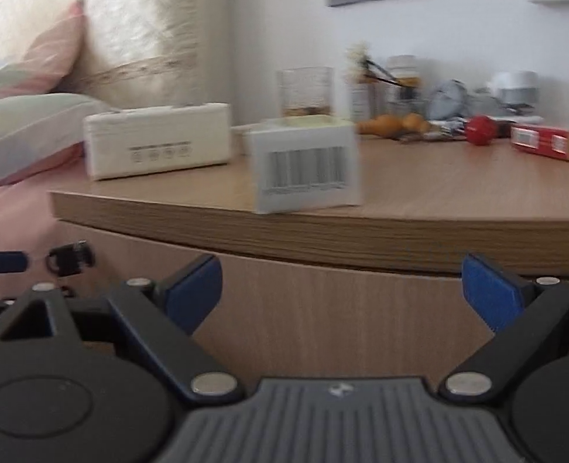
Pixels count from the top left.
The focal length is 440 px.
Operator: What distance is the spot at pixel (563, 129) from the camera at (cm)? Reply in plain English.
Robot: Looks like 25 cm.
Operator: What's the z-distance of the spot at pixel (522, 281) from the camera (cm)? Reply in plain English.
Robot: Depth: 10 cm.
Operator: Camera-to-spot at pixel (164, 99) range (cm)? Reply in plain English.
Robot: Approximately 66 cm.
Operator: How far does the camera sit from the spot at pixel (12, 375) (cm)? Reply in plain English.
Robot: About 6 cm from the camera.
